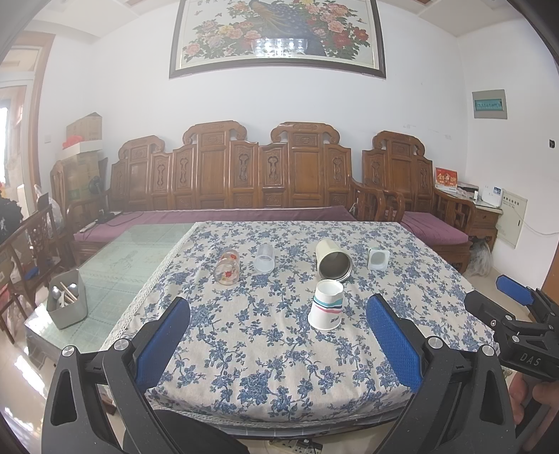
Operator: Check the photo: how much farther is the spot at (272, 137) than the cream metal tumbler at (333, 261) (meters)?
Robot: 1.003 m
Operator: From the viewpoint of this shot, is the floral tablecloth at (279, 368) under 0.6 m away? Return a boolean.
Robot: true
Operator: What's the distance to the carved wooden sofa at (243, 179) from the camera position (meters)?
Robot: 1.622 m
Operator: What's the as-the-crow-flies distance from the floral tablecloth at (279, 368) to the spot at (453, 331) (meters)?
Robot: 0.401 m
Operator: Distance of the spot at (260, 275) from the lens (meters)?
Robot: 0.594 m
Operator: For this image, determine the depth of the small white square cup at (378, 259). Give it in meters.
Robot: 0.610 m
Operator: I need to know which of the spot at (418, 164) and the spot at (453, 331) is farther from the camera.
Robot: the spot at (418, 164)
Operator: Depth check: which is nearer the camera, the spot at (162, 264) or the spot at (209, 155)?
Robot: the spot at (162, 264)
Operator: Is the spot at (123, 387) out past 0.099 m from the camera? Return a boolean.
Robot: false
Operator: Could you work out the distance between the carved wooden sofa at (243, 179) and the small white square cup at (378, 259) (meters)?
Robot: 1.248 m
